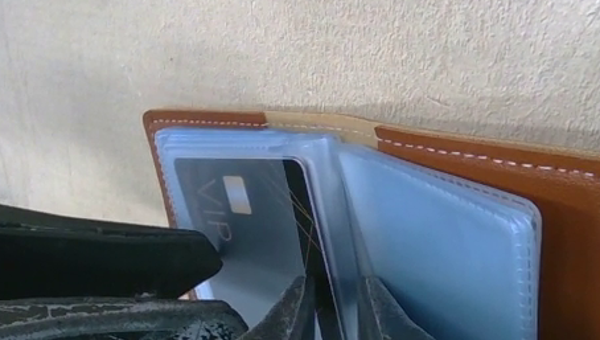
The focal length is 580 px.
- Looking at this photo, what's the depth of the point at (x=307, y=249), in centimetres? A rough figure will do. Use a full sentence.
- The depth of the point at (x=307, y=249) is 15 centimetres.
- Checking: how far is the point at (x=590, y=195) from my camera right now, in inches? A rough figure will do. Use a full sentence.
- The distance between the lens and the point at (x=590, y=195) is 4 inches.
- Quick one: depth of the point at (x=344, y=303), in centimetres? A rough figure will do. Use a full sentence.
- Relative to the camera, the point at (x=344, y=303) sits at a depth of 15 centimetres.
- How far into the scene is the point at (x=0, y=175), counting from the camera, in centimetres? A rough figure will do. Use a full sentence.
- The distance between the lens and the point at (x=0, y=175) is 35 centimetres.
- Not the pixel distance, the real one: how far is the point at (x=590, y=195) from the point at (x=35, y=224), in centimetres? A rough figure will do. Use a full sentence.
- As the crow flies, the point at (x=590, y=195) to the point at (x=35, y=224) is 13 centimetres.
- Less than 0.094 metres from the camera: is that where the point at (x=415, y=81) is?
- no
